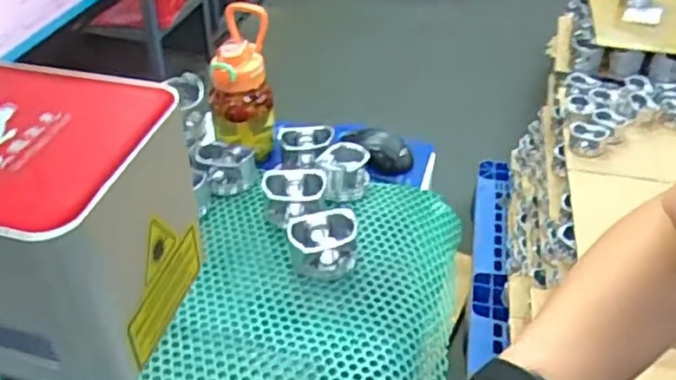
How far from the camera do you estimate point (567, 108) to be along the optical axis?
1571mm

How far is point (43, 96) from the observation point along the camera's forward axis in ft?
0.881

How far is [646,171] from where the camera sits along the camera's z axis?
141.8 centimetres

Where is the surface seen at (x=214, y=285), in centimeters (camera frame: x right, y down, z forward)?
(-13.6, 10.5, 67.4)

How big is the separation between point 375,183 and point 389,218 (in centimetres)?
7.3

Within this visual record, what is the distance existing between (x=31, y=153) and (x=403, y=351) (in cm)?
46.1

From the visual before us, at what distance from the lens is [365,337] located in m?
0.623

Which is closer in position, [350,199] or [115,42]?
[350,199]

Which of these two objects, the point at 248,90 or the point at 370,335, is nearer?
the point at 370,335

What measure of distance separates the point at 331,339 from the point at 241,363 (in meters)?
0.091

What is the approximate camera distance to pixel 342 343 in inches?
24.11

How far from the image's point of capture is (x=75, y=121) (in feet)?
0.830

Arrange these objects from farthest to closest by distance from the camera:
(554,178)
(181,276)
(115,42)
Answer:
(115,42)
(554,178)
(181,276)

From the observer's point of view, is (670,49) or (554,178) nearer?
(554,178)

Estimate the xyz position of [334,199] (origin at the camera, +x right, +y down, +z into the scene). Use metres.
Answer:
(-0.005, 0.013, 0.776)

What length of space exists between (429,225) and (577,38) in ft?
5.270

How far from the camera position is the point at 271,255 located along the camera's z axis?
713 mm

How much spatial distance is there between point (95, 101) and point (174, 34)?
2.706 m

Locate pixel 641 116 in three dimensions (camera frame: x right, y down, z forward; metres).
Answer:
(0.714, -0.173, 1.531)

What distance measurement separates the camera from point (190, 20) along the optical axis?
9.140 feet

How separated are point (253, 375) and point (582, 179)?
1031 mm

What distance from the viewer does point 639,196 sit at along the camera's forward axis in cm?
140.8

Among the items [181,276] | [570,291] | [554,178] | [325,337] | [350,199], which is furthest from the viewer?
[554,178]
